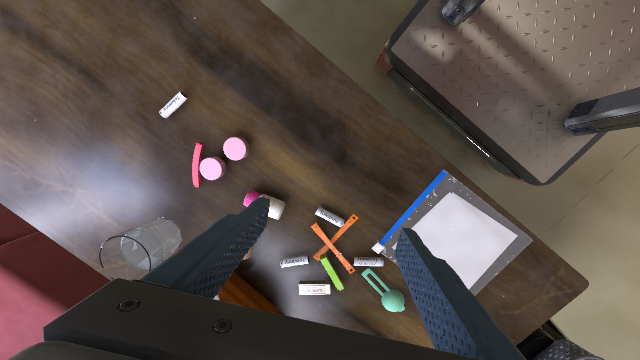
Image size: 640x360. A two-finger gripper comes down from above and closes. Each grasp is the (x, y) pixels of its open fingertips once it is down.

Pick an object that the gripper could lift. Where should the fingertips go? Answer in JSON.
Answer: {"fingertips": [[323, 225], [334, 206]]}

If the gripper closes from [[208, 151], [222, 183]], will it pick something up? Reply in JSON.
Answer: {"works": true}

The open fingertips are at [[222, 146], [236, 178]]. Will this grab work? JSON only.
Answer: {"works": false, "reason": "slips"}

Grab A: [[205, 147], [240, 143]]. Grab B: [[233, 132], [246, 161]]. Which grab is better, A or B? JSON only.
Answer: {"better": "B", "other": "finger_hits_object"}

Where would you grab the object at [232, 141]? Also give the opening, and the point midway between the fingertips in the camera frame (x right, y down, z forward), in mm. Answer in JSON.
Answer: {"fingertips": [[233, 130], [243, 165]], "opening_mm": 57, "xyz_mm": [-131, -52, 420]}

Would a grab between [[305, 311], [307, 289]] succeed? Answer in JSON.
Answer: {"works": false, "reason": "finger_hits_object"}

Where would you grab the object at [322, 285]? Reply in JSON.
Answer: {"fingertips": [[314, 275], [315, 296]]}

